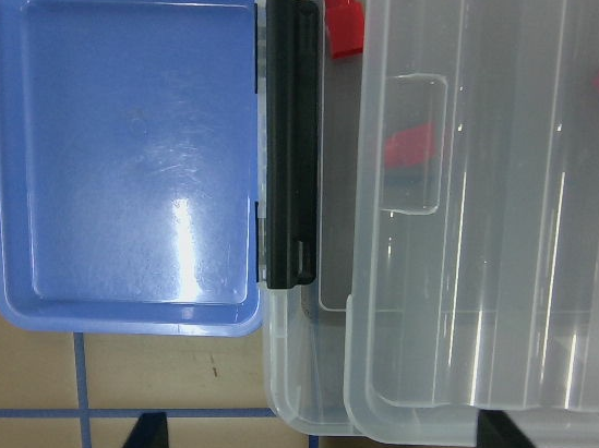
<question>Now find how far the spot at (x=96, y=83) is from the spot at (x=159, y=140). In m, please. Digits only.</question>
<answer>0.078</answer>
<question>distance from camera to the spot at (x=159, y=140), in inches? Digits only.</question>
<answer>18.8</answer>
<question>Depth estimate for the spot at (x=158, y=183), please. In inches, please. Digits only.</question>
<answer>19.0</answer>
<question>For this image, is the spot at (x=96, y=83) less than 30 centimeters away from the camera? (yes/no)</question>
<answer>No</answer>
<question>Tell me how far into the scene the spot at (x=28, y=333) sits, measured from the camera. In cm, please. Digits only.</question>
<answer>50.1</answer>
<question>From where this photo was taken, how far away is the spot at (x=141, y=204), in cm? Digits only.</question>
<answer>48.5</answer>
